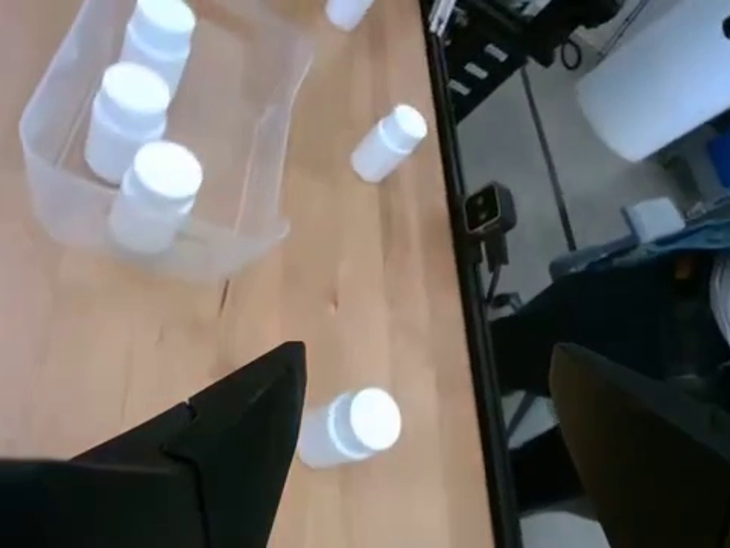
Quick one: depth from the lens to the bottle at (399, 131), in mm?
The bottle at (399, 131) sits about 436 millimeters away.
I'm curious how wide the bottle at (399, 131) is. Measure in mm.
My estimate is 39 millimeters.
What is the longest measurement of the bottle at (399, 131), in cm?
About 8.0 centimeters.
